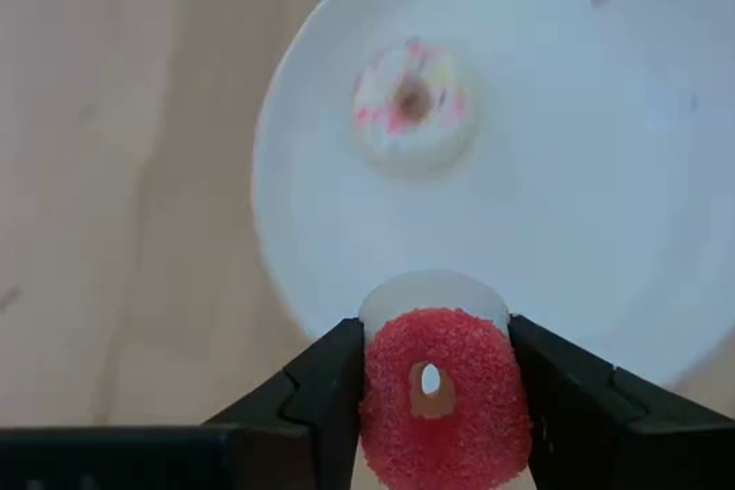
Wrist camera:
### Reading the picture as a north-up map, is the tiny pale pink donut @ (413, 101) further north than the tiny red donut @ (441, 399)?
yes

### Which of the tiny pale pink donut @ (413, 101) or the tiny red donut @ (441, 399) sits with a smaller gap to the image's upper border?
the tiny pale pink donut

